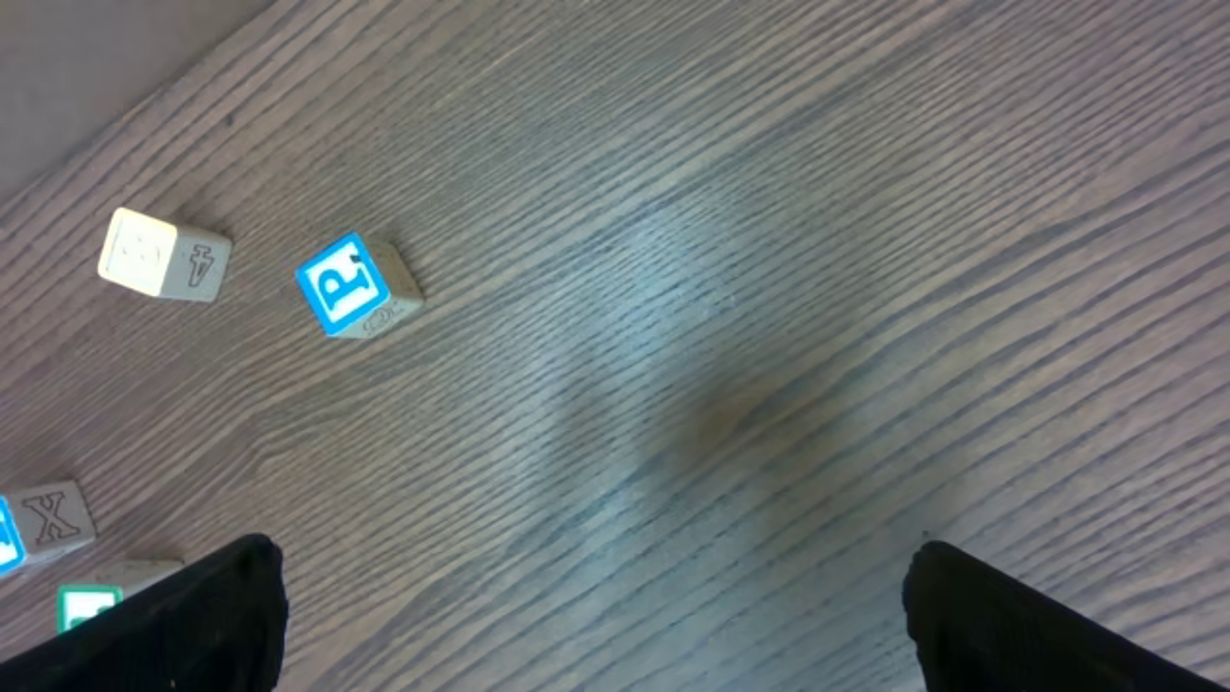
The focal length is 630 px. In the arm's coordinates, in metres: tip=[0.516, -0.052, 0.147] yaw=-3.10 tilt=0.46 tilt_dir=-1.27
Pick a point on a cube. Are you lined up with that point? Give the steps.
Cube: pixel (164, 258)
Where the gripper would land: (659, 437)
Offset right in the picture ≈ -0.194 m
Offset up in the picture ≈ 0.068 m
Picture right, in the arm's axes = (cos(yaw), sin(yaw)) = (cos(-3.10), sin(-3.10)) = (-0.999, -0.042)
Picture up, in the arm's axes = (-sin(yaw), cos(yaw)) = (0.042, -0.999)
Move = offset right × picture right + offset up × picture up = -0.194 × (-0.999, -0.042) + 0.068 × (0.042, -0.999) = (0.197, -0.060) m
Goal = tip + move = (0.516, -0.052) + (0.197, -0.060) = (0.713, -0.112) m
Length of the move = √(0.197² + (-0.060)²) = 0.206 m
Lined up (within 0.02 m)? 0.206 ≥ 0.02, so no
